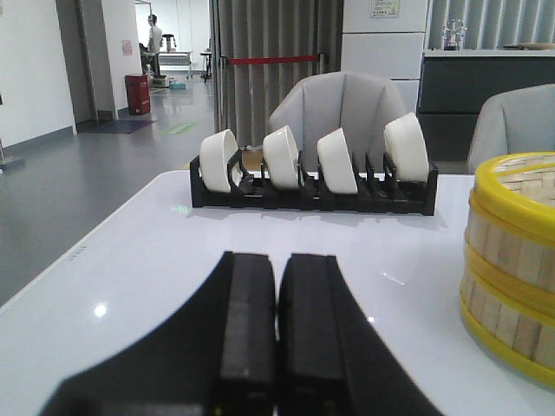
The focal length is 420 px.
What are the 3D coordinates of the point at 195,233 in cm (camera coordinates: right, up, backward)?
(-12.3, -6.6, -63.0)

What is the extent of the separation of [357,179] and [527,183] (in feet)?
1.312

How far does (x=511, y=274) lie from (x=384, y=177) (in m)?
0.432

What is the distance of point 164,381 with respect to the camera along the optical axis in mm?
67

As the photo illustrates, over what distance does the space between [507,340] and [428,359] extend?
0.224ft

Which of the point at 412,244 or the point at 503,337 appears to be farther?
the point at 412,244

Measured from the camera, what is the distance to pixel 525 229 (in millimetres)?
338

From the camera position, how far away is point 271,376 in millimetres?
76

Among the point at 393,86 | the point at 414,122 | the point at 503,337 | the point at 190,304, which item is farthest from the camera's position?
the point at 393,86

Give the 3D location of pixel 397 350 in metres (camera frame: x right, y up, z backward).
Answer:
(0.109, -0.147, -0.390)

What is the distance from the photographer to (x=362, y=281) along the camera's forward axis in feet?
1.654

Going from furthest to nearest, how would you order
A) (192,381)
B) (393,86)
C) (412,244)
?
(393,86), (412,244), (192,381)

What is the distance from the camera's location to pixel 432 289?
487mm

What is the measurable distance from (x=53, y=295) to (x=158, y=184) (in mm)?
396

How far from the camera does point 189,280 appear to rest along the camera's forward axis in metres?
0.506

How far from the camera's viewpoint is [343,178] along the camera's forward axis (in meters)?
0.691

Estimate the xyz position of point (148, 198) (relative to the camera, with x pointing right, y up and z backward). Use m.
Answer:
(-0.234, -0.018, -0.771)

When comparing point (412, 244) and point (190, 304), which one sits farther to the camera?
point (412, 244)

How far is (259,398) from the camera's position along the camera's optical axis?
74 millimetres

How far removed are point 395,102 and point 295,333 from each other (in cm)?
146.2

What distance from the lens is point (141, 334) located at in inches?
16.26

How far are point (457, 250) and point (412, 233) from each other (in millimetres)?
70

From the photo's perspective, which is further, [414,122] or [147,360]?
[414,122]
